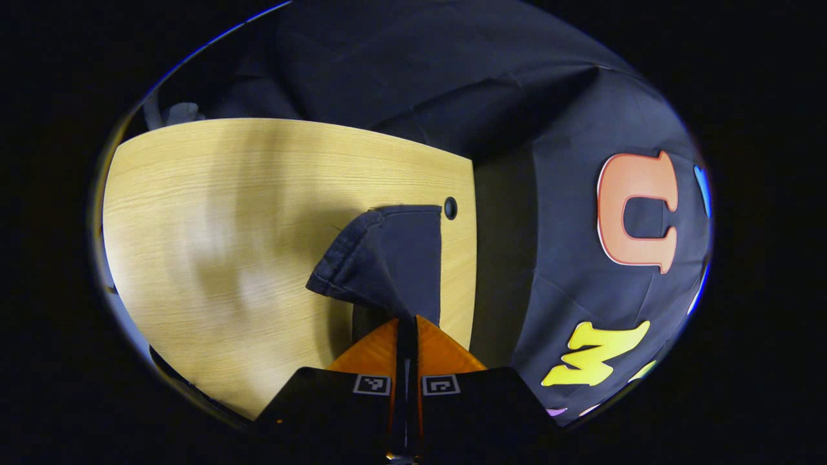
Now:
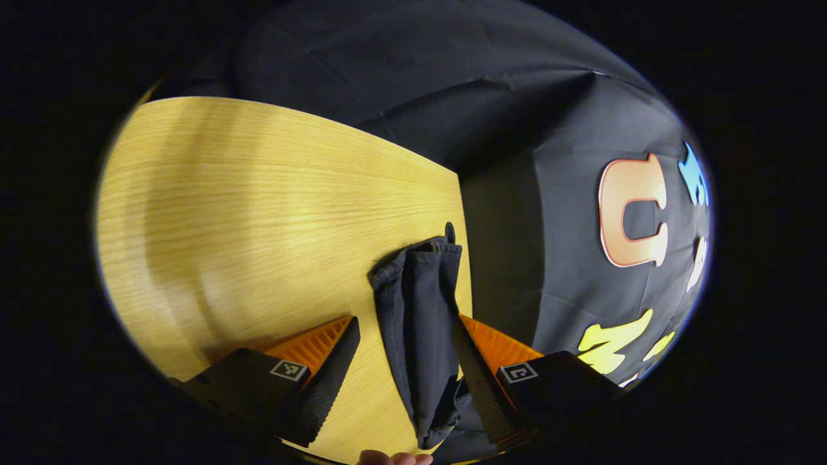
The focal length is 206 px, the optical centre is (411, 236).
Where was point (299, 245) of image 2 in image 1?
[317, 173]
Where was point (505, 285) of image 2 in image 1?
[502, 263]
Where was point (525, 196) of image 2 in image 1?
[525, 180]
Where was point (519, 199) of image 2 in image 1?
[519, 183]
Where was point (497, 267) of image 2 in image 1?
[496, 245]
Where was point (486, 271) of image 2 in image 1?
[487, 248]
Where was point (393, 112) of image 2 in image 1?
[420, 107]
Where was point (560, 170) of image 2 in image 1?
[559, 158]
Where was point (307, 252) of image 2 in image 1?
[320, 178]
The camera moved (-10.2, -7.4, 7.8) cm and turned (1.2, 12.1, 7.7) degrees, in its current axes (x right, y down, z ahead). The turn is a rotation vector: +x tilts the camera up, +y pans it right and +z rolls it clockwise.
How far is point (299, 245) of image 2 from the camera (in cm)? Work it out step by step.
In image 1: (317, 173)
Lens distortion: too large to triangulate
Depth ≈ 12.8 cm
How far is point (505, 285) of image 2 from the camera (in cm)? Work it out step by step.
In image 1: (502, 263)
Lens distortion: too large to triangulate
Depth ≈ 48.7 cm
